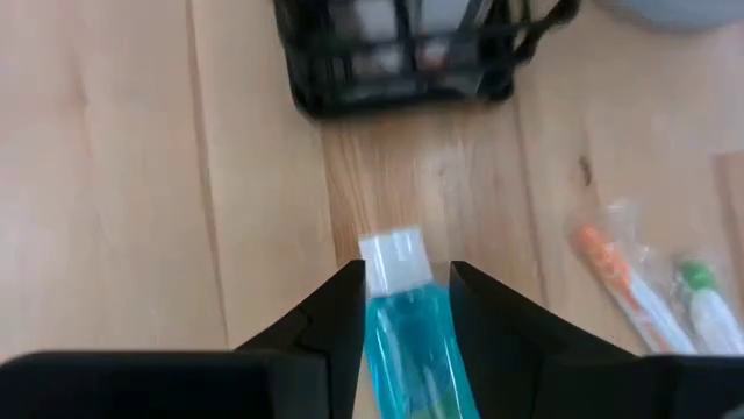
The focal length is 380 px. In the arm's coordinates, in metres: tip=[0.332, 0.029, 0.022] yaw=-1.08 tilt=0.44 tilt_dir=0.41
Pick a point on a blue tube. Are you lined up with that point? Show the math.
Blue tube: at (409, 339)
Where the gripper would land: (398, 267)
Offset right in the picture ≈ 0.004 m
Offset up in the picture ≈ -0.026 m
Picture right, in the arm's axes = (cos(yaw), sin(yaw)) = (cos(-1.08), sin(-1.08)) = (0.471, -0.882)
Picture up, in the arm's axes = (-sin(yaw), cos(yaw)) = (0.882, 0.471)
Move = offset right × picture right + offset up × picture up = 0.004 × (0.471, -0.882) + (-0.026) × (0.882, 0.471) = (-0.021, -0.016) m
New position = tip + move = (0.332, 0.029) + (-0.021, -0.016) = (0.311, 0.013) m
Length of the move = √((-0.021)² + (-0.016)²) = 0.026 m
Lined up (within 0.02 m)? 0.026 ≥ 0.02, so no
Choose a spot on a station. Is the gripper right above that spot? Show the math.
Station: at (395, 58)
Where the gripper would land: (398, 267)
Offset right in the picture ≈ -0.003 m
Offset up in the picture ≈ 0.069 m
Picture right, in the arm's axes = (cos(yaw), sin(yaw)) = (cos(-1.08), sin(-1.08)) = (0.471, -0.882)
Picture up, in the arm's axes = (-sin(yaw), cos(yaw)) = (0.882, 0.471)
Move = offset right × picture right + offset up × picture up = -0.003 × (0.471, -0.882) + 0.069 × (0.882, 0.471) = (0.059, 0.035) m
New position = tip + move = (0.332, 0.029) + (0.059, 0.035) = (0.391, 0.064) m
Length of the move = √(0.059² + 0.035²) = 0.069 m
Lined up (within 0.02 m)? 0.069 ≥ 0.02, so no
